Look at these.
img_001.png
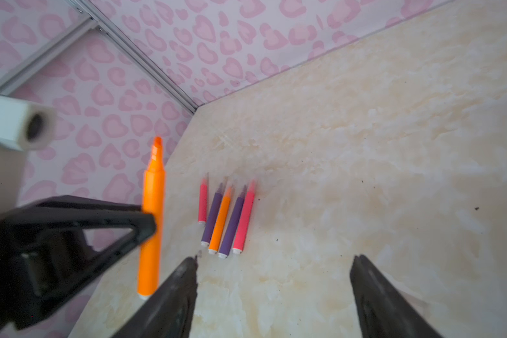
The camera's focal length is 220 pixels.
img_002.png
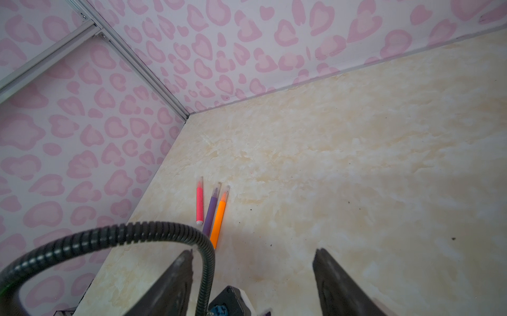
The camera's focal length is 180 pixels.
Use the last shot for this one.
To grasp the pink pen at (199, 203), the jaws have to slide left.
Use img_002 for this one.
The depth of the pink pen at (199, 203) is 44 cm.
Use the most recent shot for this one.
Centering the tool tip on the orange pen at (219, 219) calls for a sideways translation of 7 cm to the left.
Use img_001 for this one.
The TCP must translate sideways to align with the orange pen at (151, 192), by 9 cm to the left.
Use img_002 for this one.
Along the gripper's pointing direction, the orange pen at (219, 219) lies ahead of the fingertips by 23 cm.
